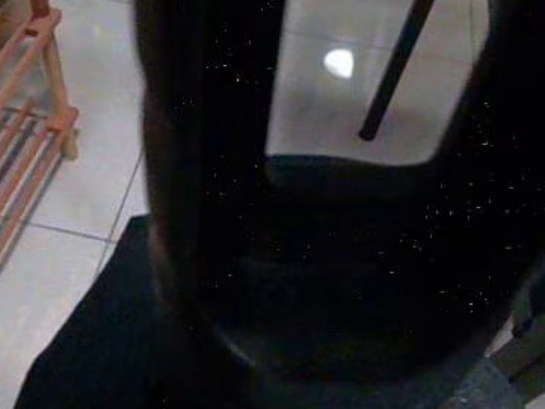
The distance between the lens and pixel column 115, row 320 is 0.063 meters.
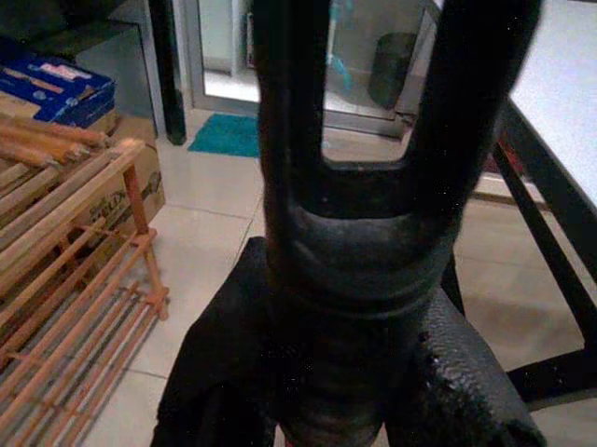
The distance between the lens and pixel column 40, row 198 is 0.529 meters.
